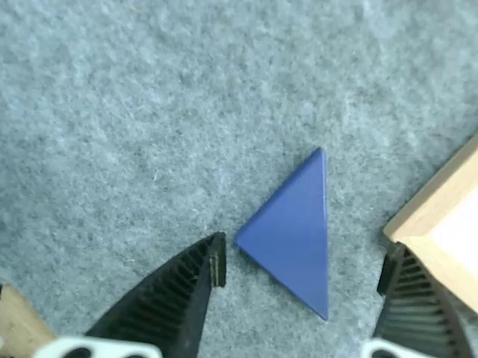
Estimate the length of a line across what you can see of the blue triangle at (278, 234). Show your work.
Actual size ≈ 3.3 cm
Endpoints: (235, 235), (326, 234)
Size in the image = √((326 − 235)² + (235 − 234)²) = 91 px
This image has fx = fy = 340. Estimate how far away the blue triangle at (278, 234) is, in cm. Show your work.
Distance = focal length × actual size / size in the image = 340 × 3.3 / 91 = 12.3 cm
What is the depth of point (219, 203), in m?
0.130
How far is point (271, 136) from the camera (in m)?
0.124
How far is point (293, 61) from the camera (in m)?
0.119
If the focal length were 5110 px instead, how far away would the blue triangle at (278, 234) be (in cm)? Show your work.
Distance = focal length × actual size / size in the image = 5110 × 3.3 / 91 = 185.3 cm
